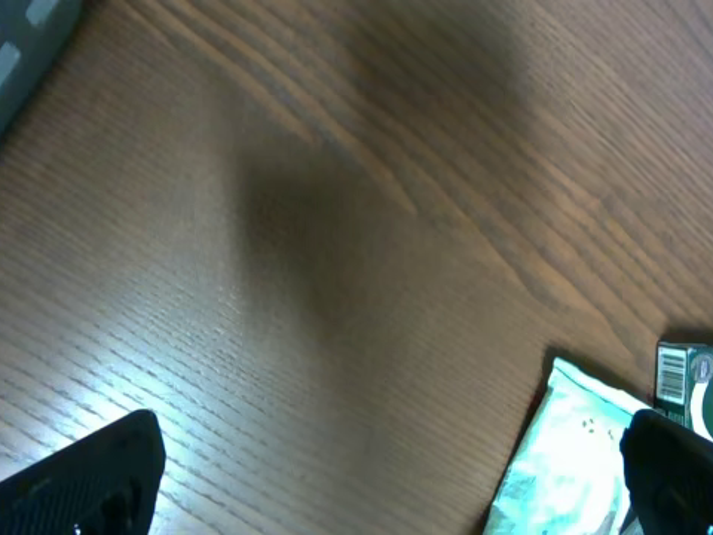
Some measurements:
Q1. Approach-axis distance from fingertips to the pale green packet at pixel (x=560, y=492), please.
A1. 9.6 cm

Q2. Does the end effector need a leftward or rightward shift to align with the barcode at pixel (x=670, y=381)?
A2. Right

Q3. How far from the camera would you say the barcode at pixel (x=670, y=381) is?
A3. 27.9 cm

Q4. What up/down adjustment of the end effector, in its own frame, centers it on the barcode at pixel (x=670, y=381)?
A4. 11.0 cm down

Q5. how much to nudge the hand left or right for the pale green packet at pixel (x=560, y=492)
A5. 8.7 cm to the right

